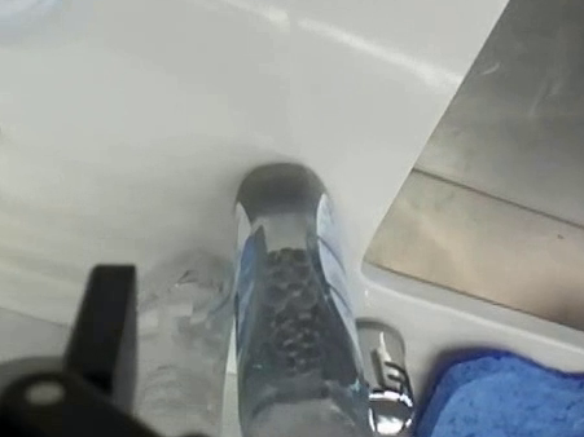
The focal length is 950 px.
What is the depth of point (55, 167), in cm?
49.2
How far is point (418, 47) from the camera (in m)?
0.45
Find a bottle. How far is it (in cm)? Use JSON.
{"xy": [302, 387], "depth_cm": 35.8}
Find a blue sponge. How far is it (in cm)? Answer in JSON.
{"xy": [514, 406], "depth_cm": 55.5}
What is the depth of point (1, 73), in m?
0.46
